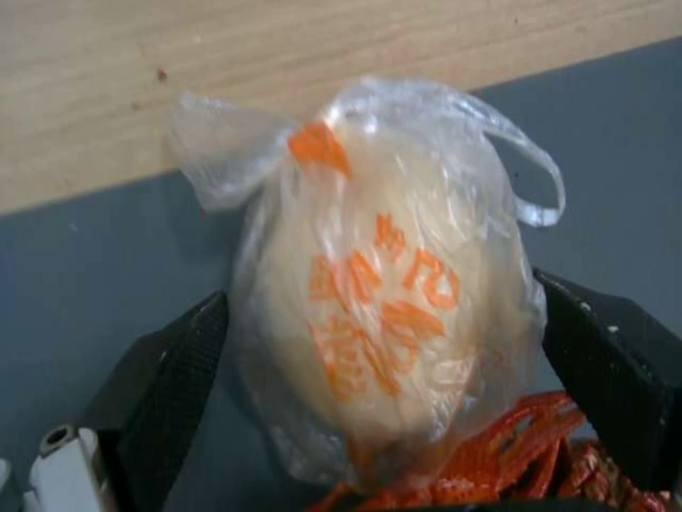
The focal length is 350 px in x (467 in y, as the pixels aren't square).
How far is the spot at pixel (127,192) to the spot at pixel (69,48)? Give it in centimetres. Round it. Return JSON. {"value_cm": 9}
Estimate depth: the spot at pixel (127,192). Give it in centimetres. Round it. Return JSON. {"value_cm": 16}
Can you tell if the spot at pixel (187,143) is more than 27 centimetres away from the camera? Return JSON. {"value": false}
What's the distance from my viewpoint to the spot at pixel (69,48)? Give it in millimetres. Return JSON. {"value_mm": 194}
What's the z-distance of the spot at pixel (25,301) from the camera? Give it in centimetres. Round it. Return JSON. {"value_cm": 14}
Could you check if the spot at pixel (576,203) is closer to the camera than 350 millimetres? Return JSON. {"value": true}
